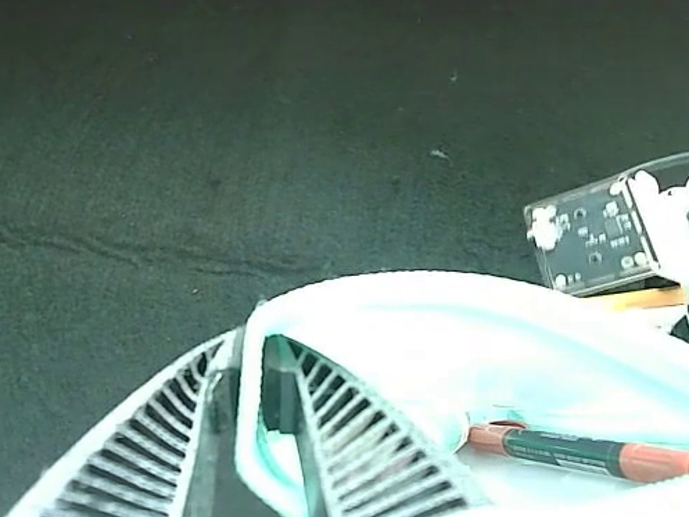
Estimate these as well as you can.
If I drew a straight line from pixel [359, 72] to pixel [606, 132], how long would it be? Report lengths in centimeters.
14.2 centimeters.
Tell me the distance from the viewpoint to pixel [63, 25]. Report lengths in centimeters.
45.4 centimeters.
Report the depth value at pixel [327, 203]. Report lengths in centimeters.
34.3 centimeters.
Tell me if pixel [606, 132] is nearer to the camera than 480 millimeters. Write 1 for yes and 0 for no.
1
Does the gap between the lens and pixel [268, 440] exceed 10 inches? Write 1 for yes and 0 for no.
0
